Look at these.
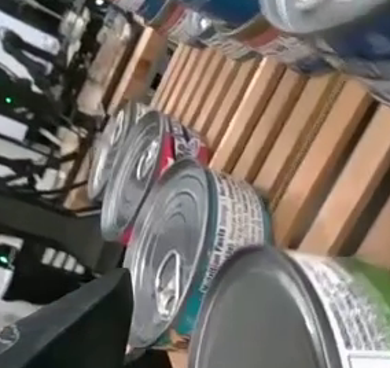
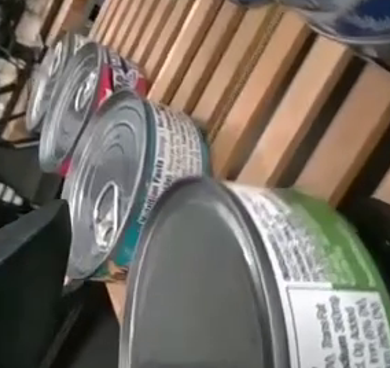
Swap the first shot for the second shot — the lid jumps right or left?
left
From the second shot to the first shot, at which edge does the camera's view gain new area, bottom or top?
top
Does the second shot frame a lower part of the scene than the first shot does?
yes
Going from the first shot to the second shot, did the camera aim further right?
yes
